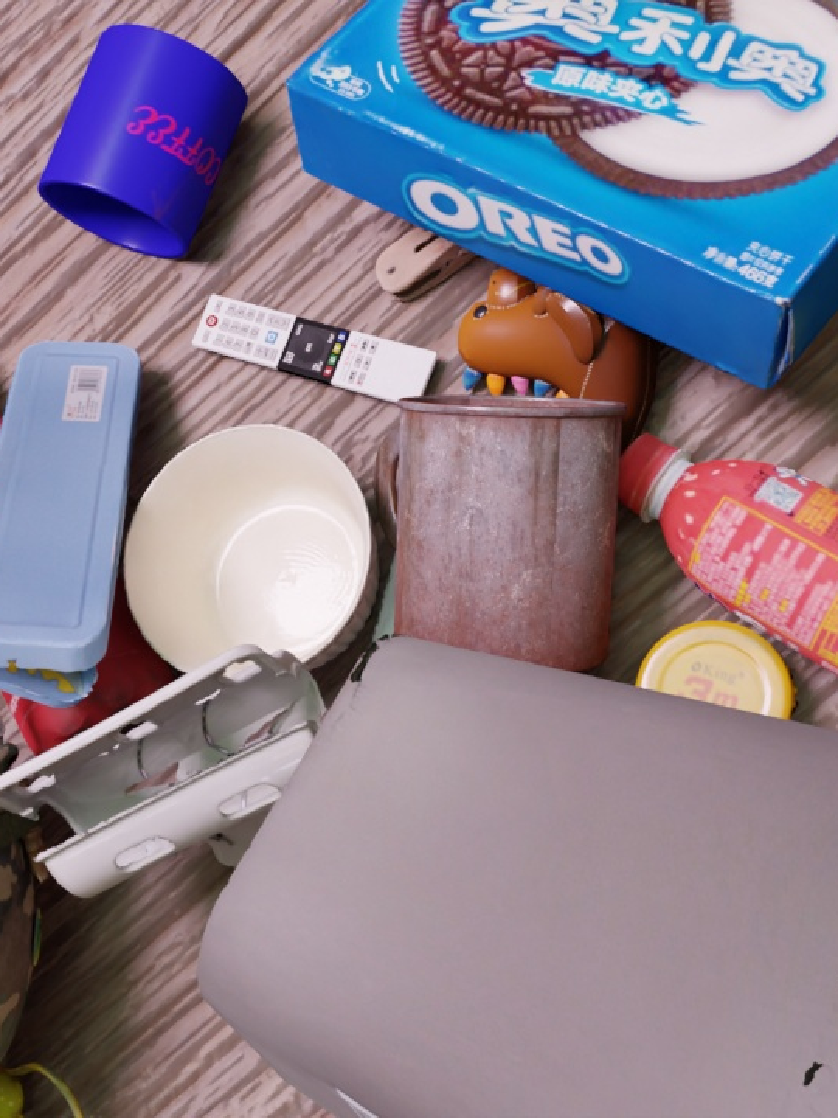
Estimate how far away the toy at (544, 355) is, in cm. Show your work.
Edges: (459, 321), (653, 384)
Actual size ~ 9.0 cm
Size in pixels = sqrt((653 - 459)**2 + (384 - 321)**2) = 204 px
Focal length ~ 1420 px
Depth = focal length * actual size / size in pixels = 1420 * 9.0 / 204 = 62.6 cm
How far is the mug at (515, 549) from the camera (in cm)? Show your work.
Edges: (499, 395), (499, 656)
Actual size ~ 10.7 cm
Size in pixels = 656 - 395 = 261 px
Depth = focal length * actual size / size in pixels = 1420 * 10.7 / 261 = 58.2 cm
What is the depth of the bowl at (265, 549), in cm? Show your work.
Edges: (123, 549), (375, 549)
Actual size ~ 11.3 cm
Size in pixels = 375 - 123 = 252 px
Depth = focal length * actual size / size in pixels = 1420 * 11.3 / 252 = 63.7 cm
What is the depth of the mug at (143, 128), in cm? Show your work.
Edges: (190, 42), (107, 241)
Actual size ~ 10.9 cm
Size in pixels = sqrt((190 - 107)**2 + (241 - 42)**2) = 216 px
Depth = focal length * actual size / size in pixels = 1420 * 10.9 / 216 = 71.7 cm
